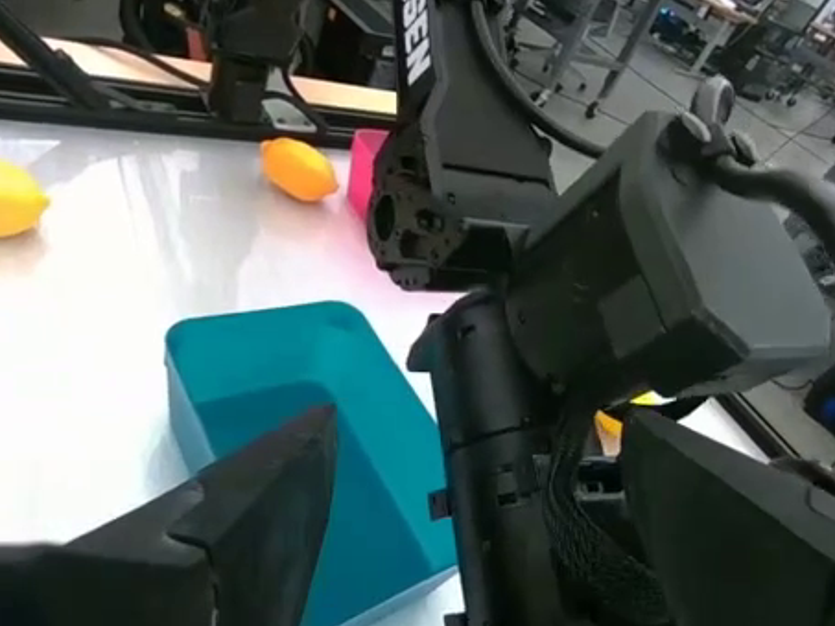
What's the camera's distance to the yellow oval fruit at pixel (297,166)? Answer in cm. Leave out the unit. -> 55.3
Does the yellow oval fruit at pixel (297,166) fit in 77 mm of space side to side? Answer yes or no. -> Yes
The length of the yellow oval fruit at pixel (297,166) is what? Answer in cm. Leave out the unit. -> 7.7
